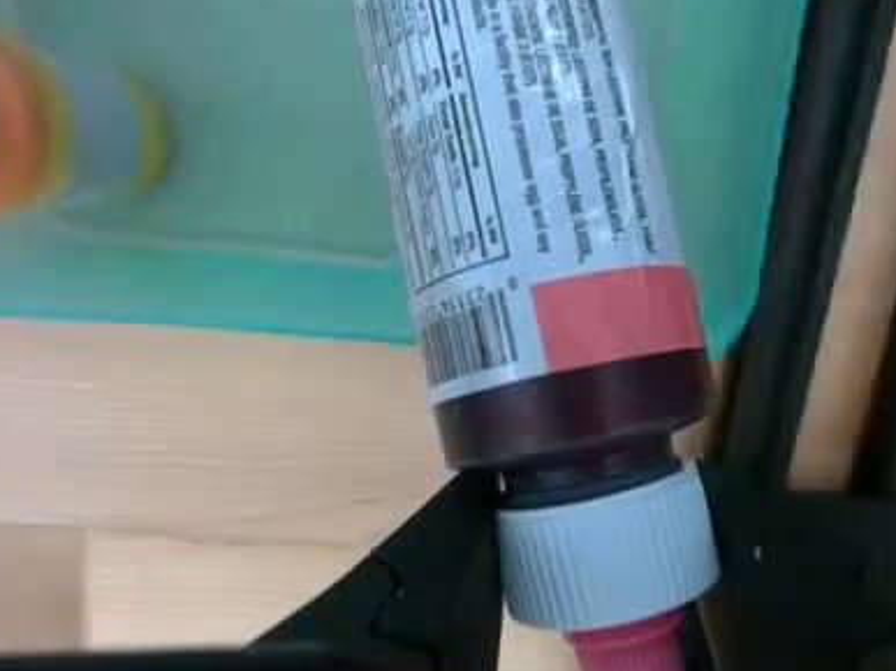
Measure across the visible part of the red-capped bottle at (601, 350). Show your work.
Physical size ≈ 3.5 cm
Edge pixels: (426, 389), (702, 329)
Size in pixels = √((702 − 426)² + (389 − 329)²) = 282 px
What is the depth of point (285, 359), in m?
0.219
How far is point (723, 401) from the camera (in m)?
0.239
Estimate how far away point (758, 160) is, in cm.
22.0
